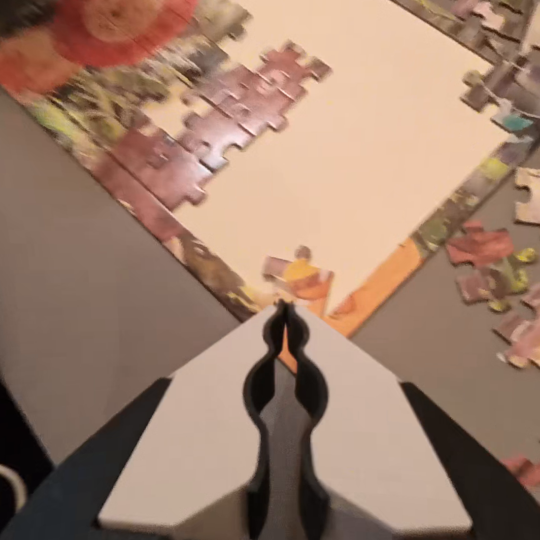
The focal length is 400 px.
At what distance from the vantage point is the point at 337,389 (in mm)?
88

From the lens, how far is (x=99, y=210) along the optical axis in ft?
0.76

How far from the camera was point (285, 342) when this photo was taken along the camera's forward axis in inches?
6.89

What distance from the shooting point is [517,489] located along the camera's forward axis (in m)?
0.06

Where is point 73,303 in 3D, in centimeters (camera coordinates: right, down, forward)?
(-10.0, 2.1, 21.0)

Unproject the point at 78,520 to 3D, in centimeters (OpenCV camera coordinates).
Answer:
(-3.1, 4.1, 5.9)

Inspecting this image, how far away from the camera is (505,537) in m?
0.05

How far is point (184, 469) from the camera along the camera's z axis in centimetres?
6.8

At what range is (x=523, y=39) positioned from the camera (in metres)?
0.25

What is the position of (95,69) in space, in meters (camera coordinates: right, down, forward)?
(-0.105, -0.116, 0.277)

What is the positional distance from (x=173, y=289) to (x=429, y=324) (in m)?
0.13

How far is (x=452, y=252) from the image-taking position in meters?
0.20

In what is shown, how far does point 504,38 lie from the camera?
25.0cm
